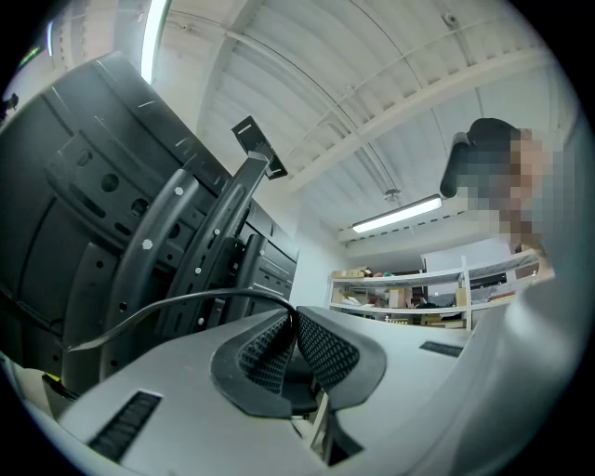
For the spot at (377, 195) and the spot at (265, 139), how much farther from the camera is the first?
A: 3.109 meters
B: 1.514 meters
C: 0.737 meters
D: 0.359 meters
B
For the spot at (289, 173) and the spot at (251, 214), how much farther from the camera is the first?
A: 1.528 meters
B: 0.762 meters
C: 0.189 meters
D: 0.380 meters
A
For the spot at (354, 271) and the spot at (303, 106), how much farther from the camera is the first?
A: 0.427 meters
B: 1.084 meters
C: 0.680 meters
D: 0.268 meters
B
If you measured straight from the spot at (265, 139) to the spot at (251, 214) with a ruler, what would you get?
A: 0.177 meters
B: 0.281 meters
B
the camera and the spot at (174, 202) more than 0.4 meters apart?
A: Yes
B: No
B
Based on this photo, what's the distance between the spot at (303, 106) and the spot at (377, 195)?
A: 0.802 meters
B: 1.606 meters
C: 0.401 meters
B
